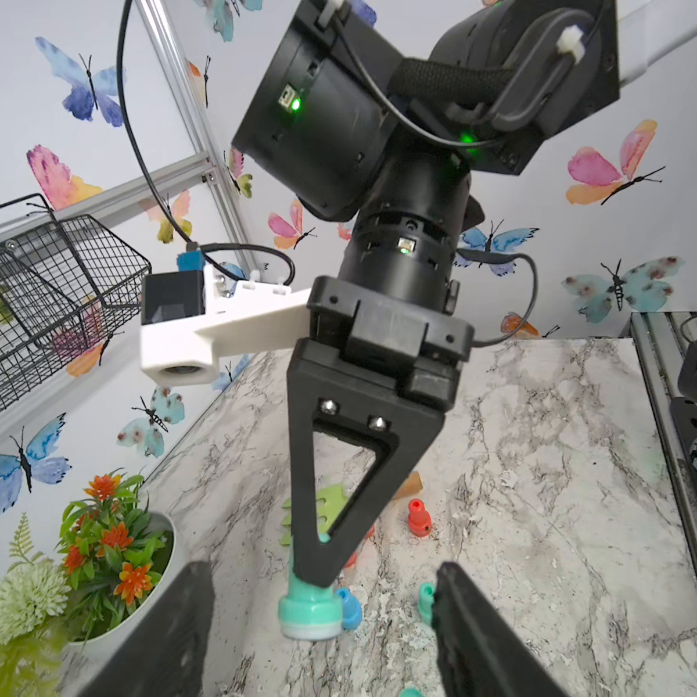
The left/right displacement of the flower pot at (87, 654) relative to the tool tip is 20 cm to the left.
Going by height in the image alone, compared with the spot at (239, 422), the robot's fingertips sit lower.
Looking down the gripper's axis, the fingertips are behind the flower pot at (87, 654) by 13 cm.
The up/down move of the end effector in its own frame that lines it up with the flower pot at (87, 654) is 29 cm down.
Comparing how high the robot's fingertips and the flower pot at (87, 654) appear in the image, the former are higher.
